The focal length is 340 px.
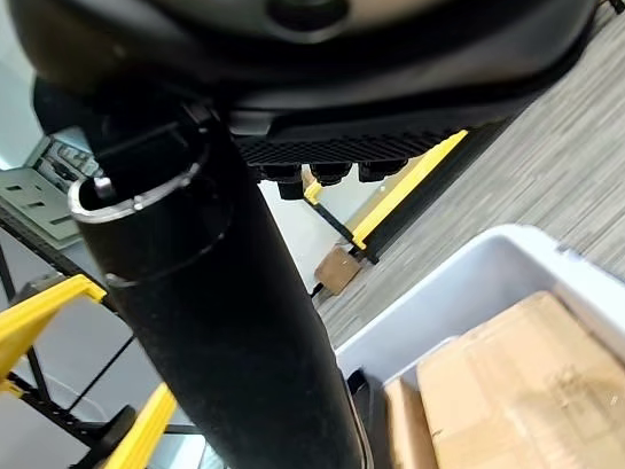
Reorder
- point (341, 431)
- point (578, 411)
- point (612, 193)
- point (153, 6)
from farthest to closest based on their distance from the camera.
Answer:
point (612, 193)
point (578, 411)
point (341, 431)
point (153, 6)

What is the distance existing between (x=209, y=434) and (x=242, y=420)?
0.012 m

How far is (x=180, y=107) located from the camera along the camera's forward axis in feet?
0.190

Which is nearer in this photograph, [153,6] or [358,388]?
[153,6]

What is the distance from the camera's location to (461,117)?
64 mm

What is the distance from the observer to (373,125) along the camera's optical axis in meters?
0.065

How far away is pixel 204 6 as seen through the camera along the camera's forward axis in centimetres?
4.6

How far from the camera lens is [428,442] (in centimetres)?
41.2

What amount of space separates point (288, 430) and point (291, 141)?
2.69 inches

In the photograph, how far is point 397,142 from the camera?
0.073 meters

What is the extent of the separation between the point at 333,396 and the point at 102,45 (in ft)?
0.289

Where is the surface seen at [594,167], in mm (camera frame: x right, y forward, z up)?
(872, 1130, 204)

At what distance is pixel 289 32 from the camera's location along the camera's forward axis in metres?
0.050

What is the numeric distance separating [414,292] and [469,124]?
1.549 ft

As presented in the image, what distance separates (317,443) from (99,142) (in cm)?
8.6

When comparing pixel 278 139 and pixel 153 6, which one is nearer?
pixel 153 6

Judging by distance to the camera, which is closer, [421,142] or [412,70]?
[412,70]

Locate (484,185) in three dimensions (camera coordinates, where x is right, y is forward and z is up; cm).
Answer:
(76.7, 160.7, 21.7)

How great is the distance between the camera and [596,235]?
94.0cm

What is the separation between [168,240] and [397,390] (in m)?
0.499

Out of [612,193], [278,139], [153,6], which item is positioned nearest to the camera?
[153,6]

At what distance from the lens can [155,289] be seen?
6.3 cm

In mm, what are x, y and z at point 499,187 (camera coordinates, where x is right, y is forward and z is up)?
(774, 1494, 192)
